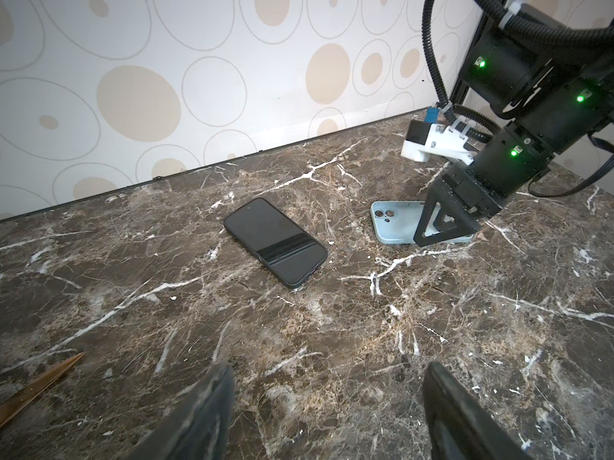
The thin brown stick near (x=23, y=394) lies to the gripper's left.
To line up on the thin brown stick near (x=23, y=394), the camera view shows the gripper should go down.
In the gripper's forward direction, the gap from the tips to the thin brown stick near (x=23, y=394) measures 9 cm.
